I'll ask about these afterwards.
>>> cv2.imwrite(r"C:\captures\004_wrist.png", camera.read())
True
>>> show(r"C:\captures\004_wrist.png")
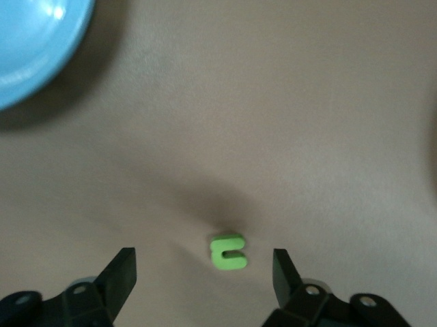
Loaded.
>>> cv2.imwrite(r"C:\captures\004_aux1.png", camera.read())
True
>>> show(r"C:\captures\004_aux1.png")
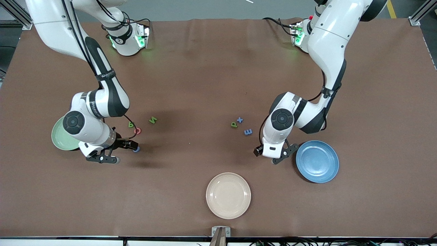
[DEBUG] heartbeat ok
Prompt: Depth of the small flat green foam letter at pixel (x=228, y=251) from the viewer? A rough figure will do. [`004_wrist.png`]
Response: About 19 cm from the camera.

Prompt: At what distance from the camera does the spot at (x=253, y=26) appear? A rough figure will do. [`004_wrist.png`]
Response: It's roughly 17 cm from the lens.

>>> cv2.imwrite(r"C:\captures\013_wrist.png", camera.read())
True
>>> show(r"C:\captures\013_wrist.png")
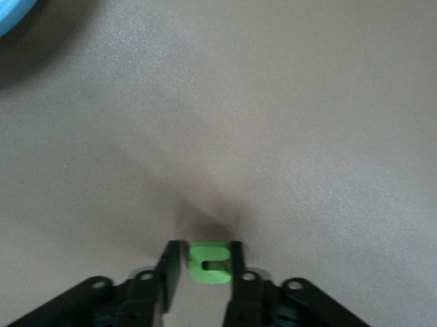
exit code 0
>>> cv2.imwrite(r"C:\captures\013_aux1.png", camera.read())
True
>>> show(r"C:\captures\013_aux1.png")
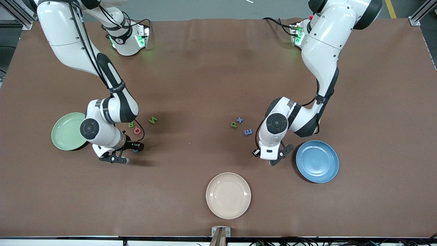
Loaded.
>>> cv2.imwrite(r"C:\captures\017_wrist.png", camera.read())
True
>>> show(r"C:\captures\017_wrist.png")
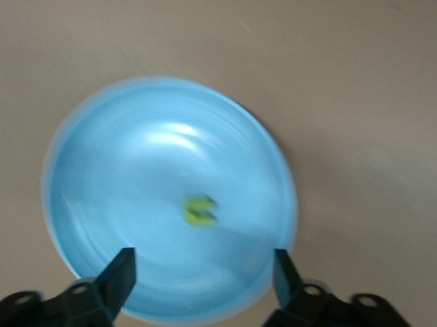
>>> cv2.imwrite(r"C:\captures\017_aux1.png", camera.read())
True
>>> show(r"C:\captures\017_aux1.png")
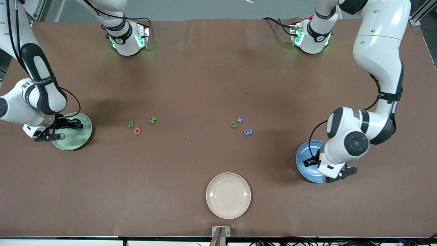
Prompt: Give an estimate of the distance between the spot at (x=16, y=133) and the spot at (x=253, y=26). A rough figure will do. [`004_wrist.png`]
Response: Best guess: 18 cm.

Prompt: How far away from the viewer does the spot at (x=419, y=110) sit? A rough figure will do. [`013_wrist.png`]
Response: The camera is 15 cm from the spot at (x=419, y=110).

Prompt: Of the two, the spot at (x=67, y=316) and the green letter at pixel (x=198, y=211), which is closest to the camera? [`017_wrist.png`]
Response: The spot at (x=67, y=316) is the nearer one.

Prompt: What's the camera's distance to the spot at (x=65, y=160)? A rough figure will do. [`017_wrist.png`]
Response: It's about 21 cm away.

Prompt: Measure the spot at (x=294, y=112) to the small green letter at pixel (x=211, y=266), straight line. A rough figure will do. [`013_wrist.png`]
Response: Around 10 cm.

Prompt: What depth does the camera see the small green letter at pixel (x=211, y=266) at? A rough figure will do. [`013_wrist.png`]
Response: Maybe 15 cm.

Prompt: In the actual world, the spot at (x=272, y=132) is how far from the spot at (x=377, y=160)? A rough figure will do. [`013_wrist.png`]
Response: Estimated: 6 cm.

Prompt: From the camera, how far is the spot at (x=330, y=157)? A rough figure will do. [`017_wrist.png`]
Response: Roughly 21 cm.

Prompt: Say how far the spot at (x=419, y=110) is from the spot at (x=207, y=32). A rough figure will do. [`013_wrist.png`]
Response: It's about 13 cm.

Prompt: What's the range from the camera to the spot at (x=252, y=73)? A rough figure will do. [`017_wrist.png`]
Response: Estimated at 21 cm.

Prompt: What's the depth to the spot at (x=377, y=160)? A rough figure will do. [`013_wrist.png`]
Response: Looks like 15 cm.

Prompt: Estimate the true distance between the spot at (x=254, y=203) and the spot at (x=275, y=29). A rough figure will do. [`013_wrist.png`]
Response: Approximately 10 cm.

